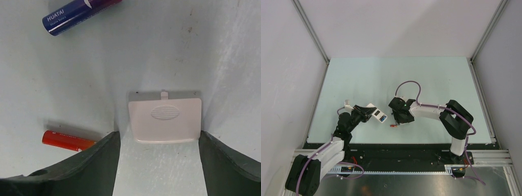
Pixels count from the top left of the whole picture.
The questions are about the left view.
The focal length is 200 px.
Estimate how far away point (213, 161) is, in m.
0.109
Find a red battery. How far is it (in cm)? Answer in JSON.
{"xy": [67, 140], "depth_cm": 14.7}
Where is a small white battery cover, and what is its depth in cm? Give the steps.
Pixel: (164, 119)
Endpoints: (130, 117), (201, 117)
Span in pixels = 201 - 130 = 71 px
Real span ≈ 5.1 cm
Depth = focal length · real span / span in pixels = 200 · 5.1 / 71 = 14.4 cm
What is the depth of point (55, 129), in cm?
15.1
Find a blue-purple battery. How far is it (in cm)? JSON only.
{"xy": [81, 11], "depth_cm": 10.1}
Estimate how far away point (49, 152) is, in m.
0.164
